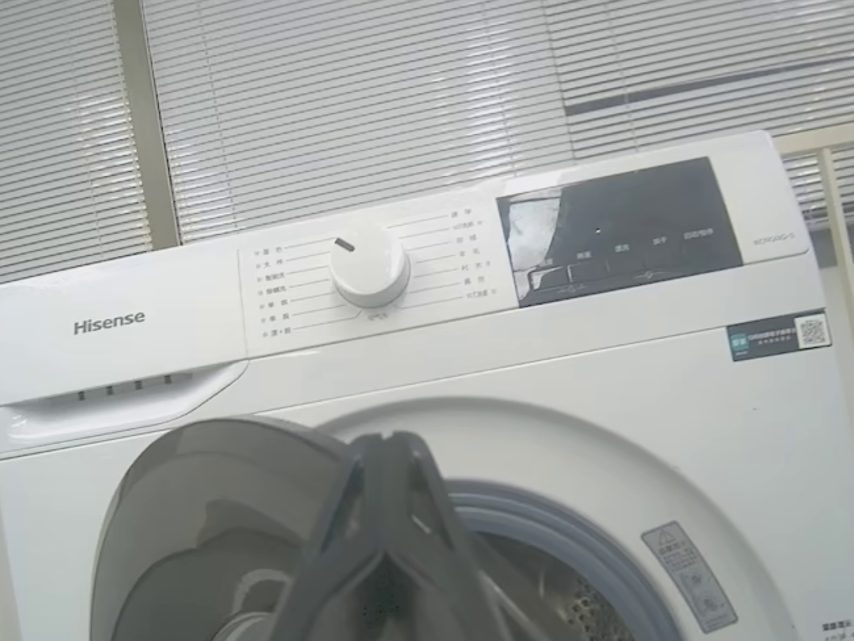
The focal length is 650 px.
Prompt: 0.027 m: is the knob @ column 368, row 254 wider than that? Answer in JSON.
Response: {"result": true}

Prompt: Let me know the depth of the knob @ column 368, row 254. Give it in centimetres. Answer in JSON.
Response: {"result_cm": 41.8}

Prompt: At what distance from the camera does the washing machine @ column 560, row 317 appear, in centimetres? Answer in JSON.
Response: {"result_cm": 41.3}

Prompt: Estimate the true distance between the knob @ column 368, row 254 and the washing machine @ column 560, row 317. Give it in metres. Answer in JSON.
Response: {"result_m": 0.129}

